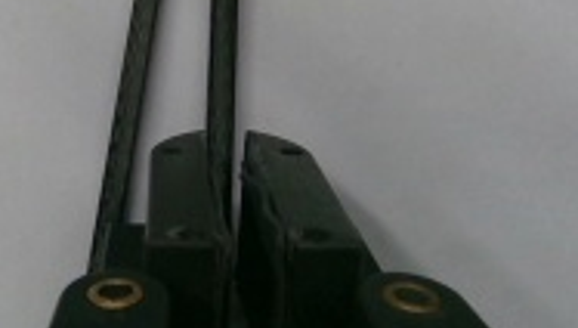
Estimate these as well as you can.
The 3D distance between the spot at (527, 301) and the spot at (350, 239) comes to 5.2 cm.
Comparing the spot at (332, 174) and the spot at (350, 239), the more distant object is the spot at (332, 174).
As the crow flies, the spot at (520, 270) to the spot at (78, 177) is 7.3 cm.
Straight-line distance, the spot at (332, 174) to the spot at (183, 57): 3.3 cm.
